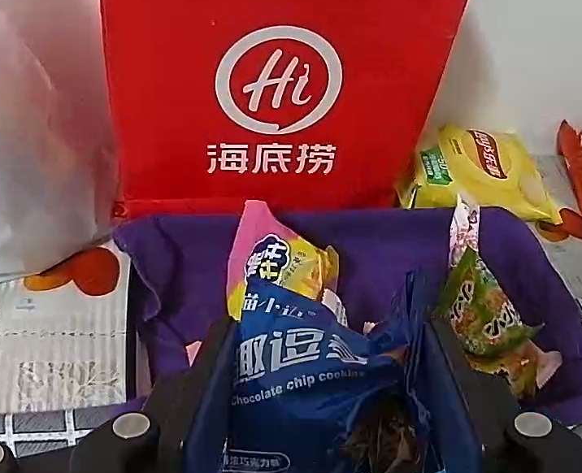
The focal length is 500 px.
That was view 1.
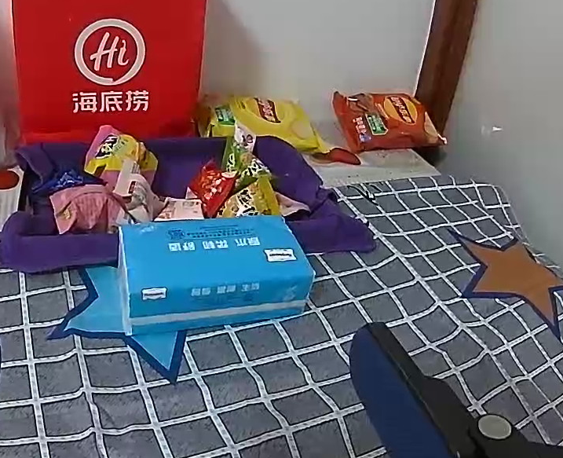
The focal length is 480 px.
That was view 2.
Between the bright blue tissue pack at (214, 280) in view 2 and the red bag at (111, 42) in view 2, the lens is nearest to the bright blue tissue pack.
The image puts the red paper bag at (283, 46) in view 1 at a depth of 29.4 cm.
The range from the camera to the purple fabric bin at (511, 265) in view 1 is 40.6 cm.
